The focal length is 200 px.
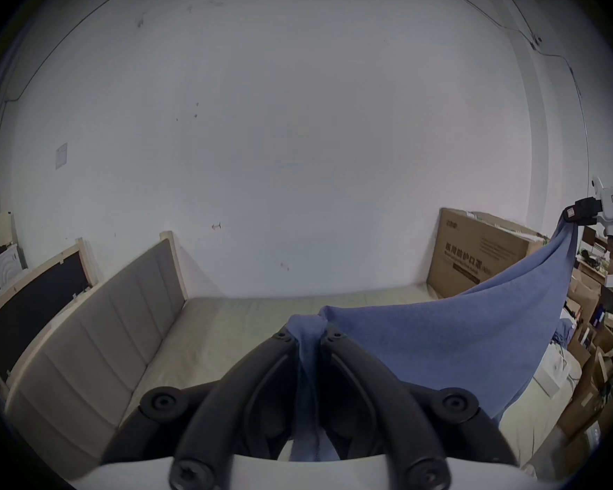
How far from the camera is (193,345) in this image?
67.4cm

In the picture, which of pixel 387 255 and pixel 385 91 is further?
pixel 387 255

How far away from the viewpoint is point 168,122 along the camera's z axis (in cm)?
69.6

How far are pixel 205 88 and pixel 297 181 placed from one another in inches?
26.23

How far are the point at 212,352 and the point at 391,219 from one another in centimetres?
105.1

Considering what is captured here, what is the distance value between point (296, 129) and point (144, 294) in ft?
3.14

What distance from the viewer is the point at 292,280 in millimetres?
1052

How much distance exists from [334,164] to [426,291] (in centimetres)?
91.8

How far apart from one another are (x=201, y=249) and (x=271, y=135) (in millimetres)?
666

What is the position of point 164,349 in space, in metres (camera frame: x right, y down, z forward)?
(-0.596, 0.442, 0.619)

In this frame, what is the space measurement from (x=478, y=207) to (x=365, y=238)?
90.1 centimetres

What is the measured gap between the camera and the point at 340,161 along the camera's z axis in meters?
0.86

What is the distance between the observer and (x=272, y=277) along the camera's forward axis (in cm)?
103.6

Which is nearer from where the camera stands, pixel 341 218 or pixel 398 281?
pixel 341 218

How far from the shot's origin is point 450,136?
83.9 centimetres

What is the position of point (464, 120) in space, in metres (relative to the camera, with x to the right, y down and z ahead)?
(0.980, -0.764, 0.798)

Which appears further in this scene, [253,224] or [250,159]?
[253,224]

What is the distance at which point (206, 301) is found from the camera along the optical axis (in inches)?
38.34

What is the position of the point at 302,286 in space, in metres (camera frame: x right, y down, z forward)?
(-0.021, 0.229, 1.070)

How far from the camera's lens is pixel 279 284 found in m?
1.05

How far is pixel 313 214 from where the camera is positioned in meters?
0.94
